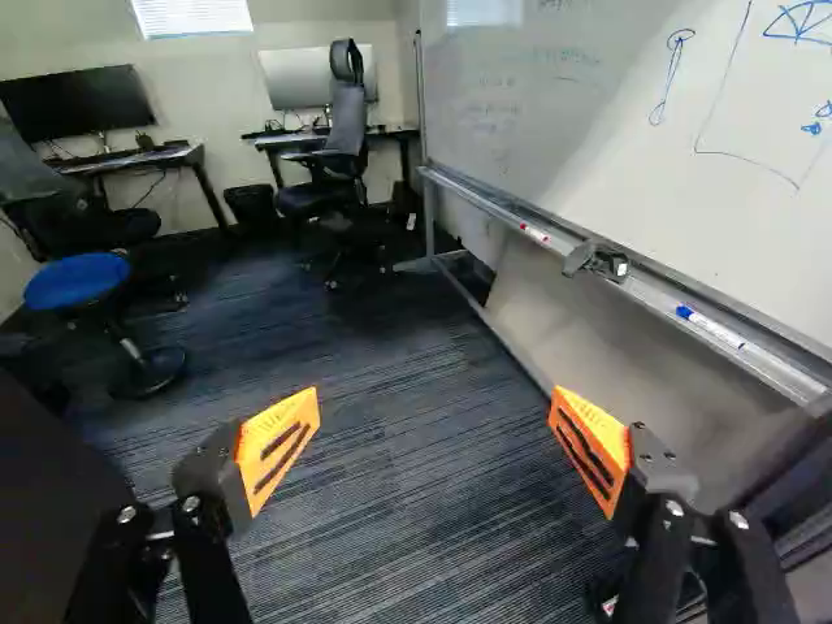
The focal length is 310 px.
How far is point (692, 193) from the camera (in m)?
0.564
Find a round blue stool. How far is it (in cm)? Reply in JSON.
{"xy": [76, 285], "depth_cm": 103.7}
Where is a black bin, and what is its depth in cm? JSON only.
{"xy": [250, 202], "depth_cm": 255.7}
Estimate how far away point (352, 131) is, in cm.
173.8
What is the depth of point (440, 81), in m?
1.323
